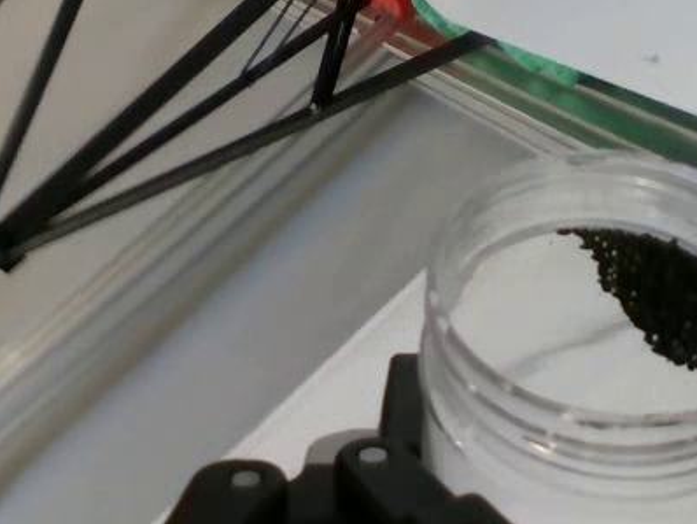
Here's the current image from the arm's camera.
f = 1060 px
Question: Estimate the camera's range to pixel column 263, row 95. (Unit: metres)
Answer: 1.354 metres

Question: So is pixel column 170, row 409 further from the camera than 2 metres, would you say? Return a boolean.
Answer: False

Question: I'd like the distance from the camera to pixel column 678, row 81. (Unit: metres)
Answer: 0.579 metres

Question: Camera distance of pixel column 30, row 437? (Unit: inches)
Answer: 44.7 inches

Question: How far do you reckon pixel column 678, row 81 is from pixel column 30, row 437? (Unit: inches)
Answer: 31.8 inches

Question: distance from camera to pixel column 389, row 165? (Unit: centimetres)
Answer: 111.4 centimetres

